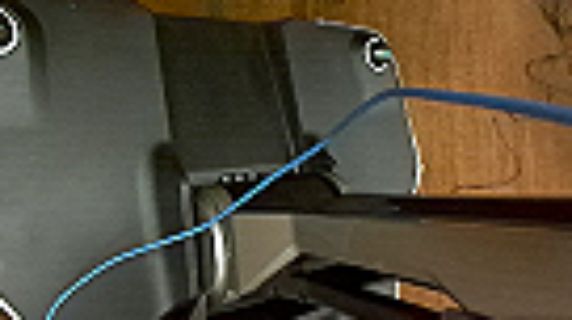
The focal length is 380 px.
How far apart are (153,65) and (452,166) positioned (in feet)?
3.211

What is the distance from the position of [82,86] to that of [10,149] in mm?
95

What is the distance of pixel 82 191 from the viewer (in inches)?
14.93

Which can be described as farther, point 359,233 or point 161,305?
point 161,305

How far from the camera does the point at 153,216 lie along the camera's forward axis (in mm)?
403

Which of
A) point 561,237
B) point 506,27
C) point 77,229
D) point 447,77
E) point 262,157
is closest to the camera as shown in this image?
point 561,237

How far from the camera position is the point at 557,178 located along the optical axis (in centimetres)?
149.4

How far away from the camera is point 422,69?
44.09 inches

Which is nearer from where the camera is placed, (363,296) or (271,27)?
(363,296)

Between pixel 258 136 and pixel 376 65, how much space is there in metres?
0.249

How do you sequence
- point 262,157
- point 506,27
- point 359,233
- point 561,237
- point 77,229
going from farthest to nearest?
point 506,27, point 262,157, point 77,229, point 359,233, point 561,237

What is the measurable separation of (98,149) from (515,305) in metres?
0.380

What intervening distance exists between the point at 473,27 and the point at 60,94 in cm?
126.9

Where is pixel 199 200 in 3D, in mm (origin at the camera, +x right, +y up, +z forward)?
(-88, -41, 384)

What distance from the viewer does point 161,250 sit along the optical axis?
1.284 ft

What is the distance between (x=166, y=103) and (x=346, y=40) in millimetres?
327

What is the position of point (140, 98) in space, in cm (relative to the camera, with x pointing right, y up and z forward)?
(-16.6, 7.0, 42.5)

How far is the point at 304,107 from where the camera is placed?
550 mm

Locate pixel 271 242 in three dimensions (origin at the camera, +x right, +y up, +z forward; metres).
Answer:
(-0.012, -0.066, 0.306)

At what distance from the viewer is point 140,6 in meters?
0.449

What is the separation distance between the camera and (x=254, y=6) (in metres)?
0.853

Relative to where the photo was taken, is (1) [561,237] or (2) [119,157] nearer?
(1) [561,237]

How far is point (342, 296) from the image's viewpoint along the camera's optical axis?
0.847 feet
